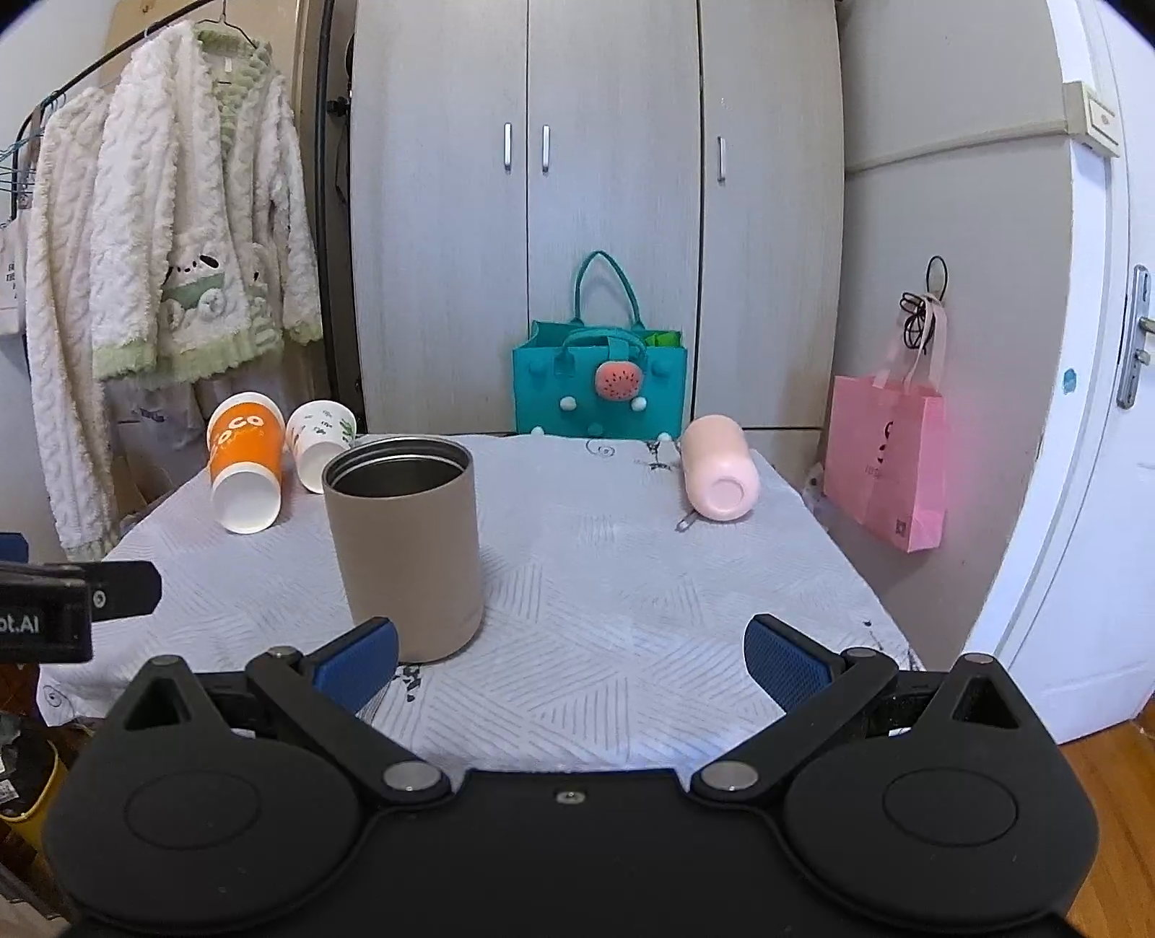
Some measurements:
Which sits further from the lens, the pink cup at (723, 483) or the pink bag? pink bag
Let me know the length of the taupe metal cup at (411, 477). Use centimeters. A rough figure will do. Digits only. 12
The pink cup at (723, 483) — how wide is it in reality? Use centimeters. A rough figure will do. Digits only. 6
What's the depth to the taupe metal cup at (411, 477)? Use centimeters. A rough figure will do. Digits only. 27
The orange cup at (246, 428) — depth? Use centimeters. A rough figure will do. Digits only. 40
